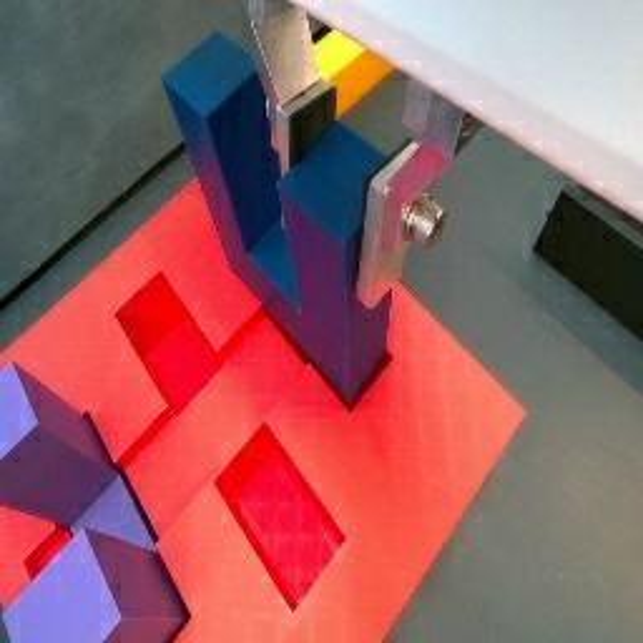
When the point at 357,340 and the point at 498,26 are compared by distance to the camera, the closer is the point at 498,26.
The estimated depth of the point at 488,38 from the camera is 62 mm.
The point at 121,139 lies at roughly 337 mm from the camera.
The point at 340,513 and the point at 488,38 sit about 162 mm from each other.
